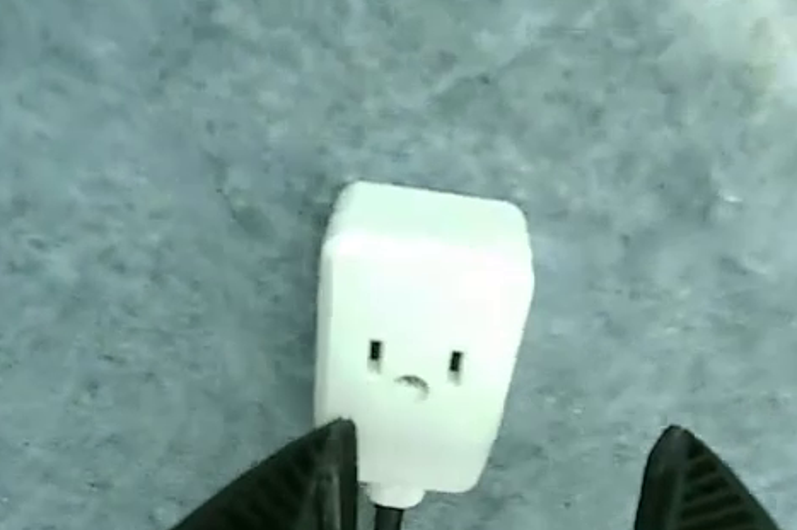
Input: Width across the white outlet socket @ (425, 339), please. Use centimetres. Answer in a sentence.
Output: Side to side, the width of the white outlet socket @ (425, 339) is about 3.1 centimetres.
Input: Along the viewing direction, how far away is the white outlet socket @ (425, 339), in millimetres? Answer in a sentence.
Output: The range from the camera to the white outlet socket @ (425, 339) is 116 millimetres.
